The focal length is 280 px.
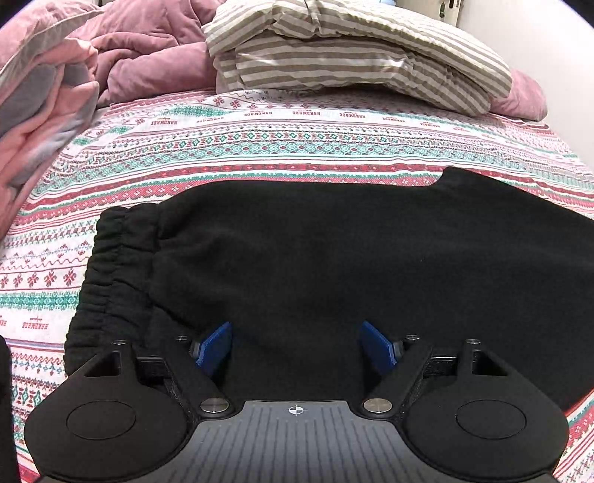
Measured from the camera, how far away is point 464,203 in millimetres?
236

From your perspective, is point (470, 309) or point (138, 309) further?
point (470, 309)

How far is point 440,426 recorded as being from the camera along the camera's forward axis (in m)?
0.048

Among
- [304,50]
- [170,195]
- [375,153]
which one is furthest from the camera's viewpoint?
[304,50]

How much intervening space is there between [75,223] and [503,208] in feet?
1.501

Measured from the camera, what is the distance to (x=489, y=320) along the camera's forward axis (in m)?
0.161

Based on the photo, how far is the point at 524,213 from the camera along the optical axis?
0.781ft

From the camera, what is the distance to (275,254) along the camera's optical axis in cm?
16.6

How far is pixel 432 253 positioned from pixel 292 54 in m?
0.368

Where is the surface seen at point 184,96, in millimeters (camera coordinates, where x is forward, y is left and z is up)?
(444, 210, 276)

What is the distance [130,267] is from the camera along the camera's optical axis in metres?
0.140

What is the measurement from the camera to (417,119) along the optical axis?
0.411 metres

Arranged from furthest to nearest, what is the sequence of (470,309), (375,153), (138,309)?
(375,153)
(470,309)
(138,309)

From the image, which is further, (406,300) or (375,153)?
(375,153)

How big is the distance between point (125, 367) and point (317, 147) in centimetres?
30.2

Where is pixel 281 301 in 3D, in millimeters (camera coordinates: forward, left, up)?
(150, 9, -33)

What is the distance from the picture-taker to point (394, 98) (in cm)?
47.2

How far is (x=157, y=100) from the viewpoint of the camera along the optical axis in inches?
17.30

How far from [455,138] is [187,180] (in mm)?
407

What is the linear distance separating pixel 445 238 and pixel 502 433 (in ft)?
0.601

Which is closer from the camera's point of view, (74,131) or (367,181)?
(367,181)

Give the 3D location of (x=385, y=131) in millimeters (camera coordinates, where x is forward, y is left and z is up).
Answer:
(371, -128, 161)

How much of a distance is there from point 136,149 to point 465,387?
0.400m
